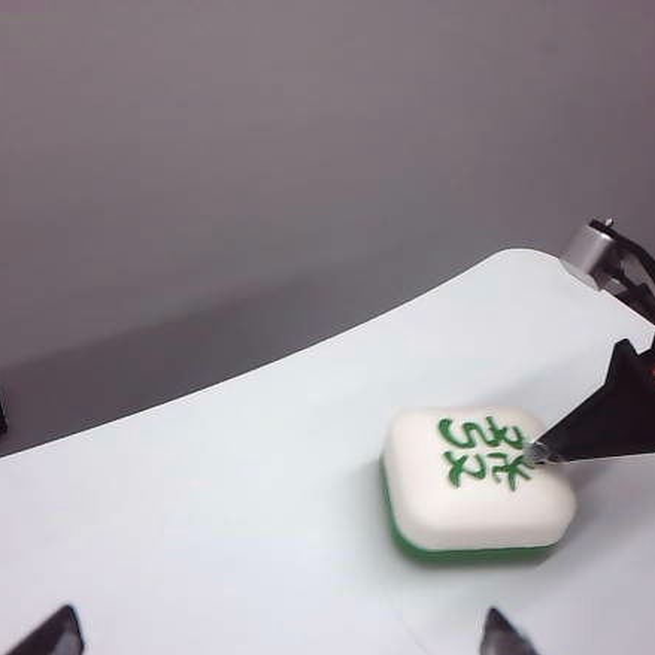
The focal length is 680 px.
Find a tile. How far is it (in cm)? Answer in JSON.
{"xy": [473, 485], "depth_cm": 37.2}
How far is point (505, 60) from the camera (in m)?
0.935
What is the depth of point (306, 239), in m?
0.950
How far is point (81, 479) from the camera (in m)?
0.406
